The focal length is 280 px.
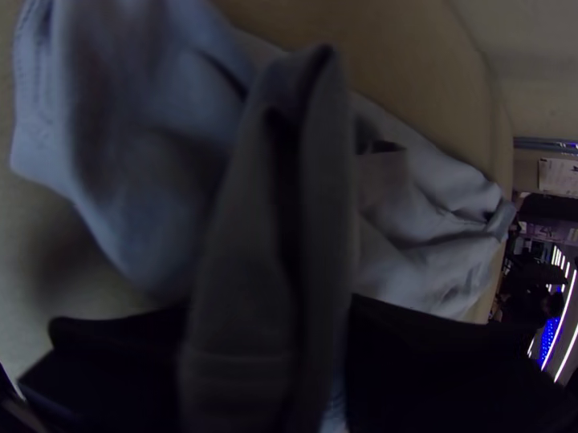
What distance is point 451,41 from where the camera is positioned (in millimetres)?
234

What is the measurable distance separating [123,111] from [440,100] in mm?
247

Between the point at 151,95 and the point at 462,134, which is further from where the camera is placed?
the point at 462,134

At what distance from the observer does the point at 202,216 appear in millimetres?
85

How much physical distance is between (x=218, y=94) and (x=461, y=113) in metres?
0.285

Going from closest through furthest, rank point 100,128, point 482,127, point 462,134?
point 100,128 → point 462,134 → point 482,127

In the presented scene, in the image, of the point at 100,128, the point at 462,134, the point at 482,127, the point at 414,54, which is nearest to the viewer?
the point at 100,128

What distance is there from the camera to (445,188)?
18.2 cm

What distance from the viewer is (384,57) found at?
0.152 meters

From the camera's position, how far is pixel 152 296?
0.270 ft

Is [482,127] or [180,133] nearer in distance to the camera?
[180,133]

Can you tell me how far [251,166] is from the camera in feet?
0.265

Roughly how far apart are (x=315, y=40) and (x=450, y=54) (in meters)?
0.223

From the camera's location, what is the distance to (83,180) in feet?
0.205

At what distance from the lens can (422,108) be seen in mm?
188

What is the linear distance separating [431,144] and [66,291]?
216mm

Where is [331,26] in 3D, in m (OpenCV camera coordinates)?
(0.023, -0.102, 0.122)

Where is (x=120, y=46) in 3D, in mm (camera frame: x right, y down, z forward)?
(-52, -53, 62)

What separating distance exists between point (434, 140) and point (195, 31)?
0.203 meters

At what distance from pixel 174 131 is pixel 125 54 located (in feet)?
0.104

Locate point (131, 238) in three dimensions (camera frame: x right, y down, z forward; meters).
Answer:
(-0.048, 0.007, 0.075)

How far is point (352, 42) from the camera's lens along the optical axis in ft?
0.433

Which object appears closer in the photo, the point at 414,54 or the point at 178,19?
the point at 178,19
